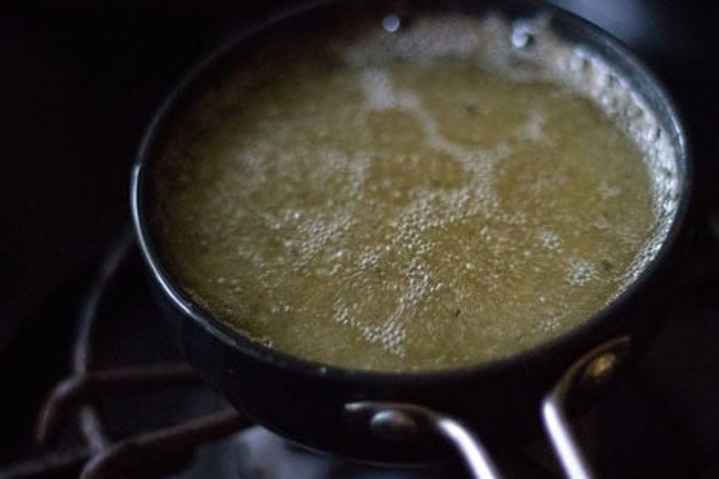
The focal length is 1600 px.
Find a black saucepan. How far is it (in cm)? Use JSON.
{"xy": [459, 388], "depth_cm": 39.0}
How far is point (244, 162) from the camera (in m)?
0.48
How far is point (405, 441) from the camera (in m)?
0.40
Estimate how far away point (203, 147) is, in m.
0.47
